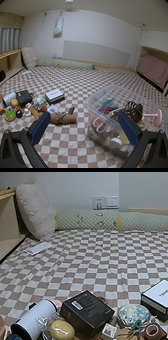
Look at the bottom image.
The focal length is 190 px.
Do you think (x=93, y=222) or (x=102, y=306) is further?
(x=93, y=222)

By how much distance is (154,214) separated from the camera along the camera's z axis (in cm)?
119.6

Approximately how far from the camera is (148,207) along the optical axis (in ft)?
3.968

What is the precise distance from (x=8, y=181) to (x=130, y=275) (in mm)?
1099

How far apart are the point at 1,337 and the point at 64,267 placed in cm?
40.9

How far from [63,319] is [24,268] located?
1.237 ft

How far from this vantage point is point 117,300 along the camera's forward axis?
0.563 meters

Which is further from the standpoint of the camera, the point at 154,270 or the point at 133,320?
the point at 154,270

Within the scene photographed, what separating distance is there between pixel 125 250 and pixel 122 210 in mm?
457

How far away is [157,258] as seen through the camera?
0.791 m

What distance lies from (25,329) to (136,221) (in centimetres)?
95.0

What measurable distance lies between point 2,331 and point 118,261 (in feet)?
1.787

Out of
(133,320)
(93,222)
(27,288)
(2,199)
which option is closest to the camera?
(133,320)

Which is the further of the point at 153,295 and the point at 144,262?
the point at 144,262

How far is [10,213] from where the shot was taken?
961 millimetres

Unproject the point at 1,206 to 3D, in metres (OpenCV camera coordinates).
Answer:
(-0.451, -0.278, 0.947)

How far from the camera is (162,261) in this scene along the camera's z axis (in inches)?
29.93

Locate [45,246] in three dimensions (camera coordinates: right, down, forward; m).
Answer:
(-0.197, -0.051, 0.949)

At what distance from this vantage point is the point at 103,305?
48.4cm

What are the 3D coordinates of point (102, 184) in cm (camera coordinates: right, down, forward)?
(11.2, -47.4, 118.8)

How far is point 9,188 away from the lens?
0.962 m

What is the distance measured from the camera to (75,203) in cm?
126.6

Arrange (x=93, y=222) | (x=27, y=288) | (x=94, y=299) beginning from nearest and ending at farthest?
(x=94, y=299), (x=27, y=288), (x=93, y=222)
